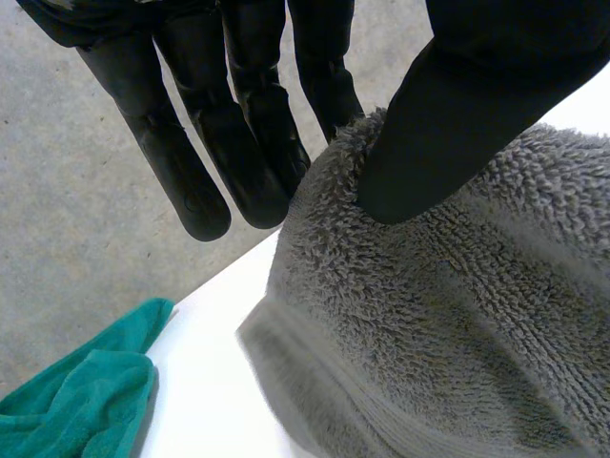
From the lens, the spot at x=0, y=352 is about 58 cm away.
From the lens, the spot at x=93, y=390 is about 41 cm away.
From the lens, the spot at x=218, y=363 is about 41 cm away.
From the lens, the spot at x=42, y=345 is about 60 cm away.
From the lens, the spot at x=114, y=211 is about 61 cm away.
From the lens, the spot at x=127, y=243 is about 62 cm away.
